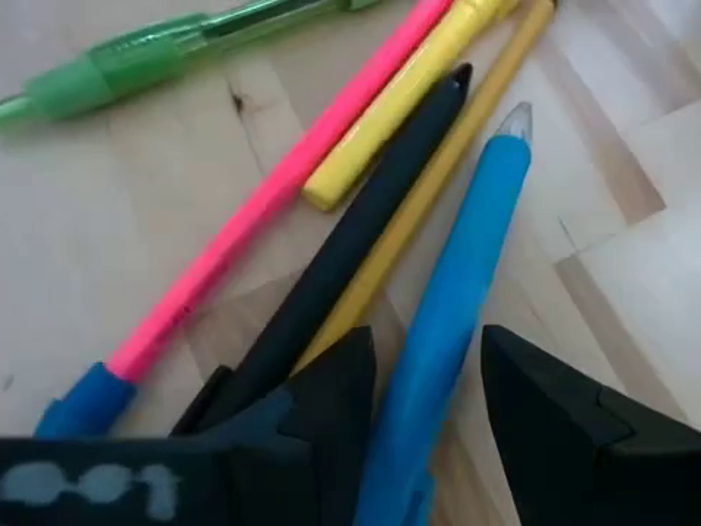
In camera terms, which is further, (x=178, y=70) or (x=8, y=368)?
(x=178, y=70)

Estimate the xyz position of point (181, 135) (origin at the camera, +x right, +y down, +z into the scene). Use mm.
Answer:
(-43, -33, 124)

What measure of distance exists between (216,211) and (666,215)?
124 millimetres

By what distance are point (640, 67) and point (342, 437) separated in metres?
0.150

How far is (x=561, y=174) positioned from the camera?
130 millimetres

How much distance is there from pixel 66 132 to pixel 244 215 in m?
0.050

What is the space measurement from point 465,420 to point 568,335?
0.035m

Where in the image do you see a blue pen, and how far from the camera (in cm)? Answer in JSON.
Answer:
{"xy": [463, 278], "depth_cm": 10.7}

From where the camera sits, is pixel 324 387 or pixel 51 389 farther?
pixel 51 389

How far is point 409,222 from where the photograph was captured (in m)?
0.118

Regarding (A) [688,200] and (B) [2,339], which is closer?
(B) [2,339]

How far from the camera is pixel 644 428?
58 mm

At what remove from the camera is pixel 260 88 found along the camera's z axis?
131 millimetres

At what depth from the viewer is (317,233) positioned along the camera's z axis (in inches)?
4.68

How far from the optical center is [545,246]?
4.84 inches

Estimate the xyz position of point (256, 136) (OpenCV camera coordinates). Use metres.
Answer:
(-0.024, -0.033, 0.126)

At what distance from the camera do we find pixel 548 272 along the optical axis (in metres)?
0.121

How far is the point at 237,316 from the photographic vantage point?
111 millimetres
